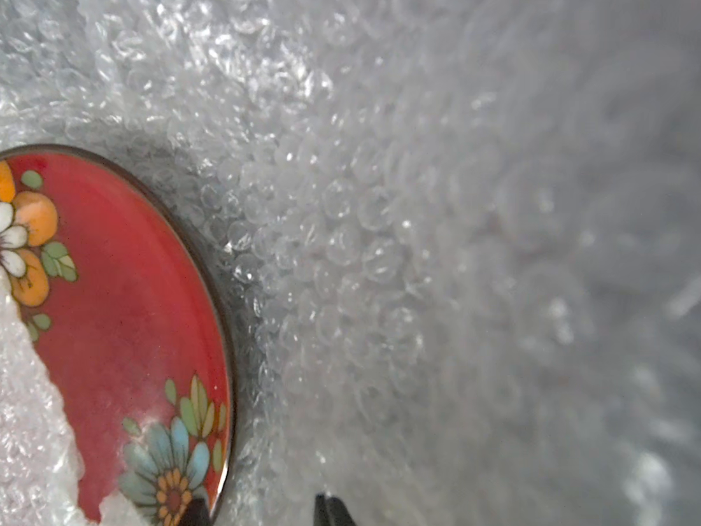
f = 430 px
If I'm looking through this camera, how far away is the dark red dinner plate at (119,311) (centimetres)? Number only.
Answer:
13.8
What's the camera depth reading for the surface at (148,348) (centimetres)? Number only.
Answer:
13.6
Camera-to-surface at (195,256) range (centimetres)? Number only.
Answer:
13.0
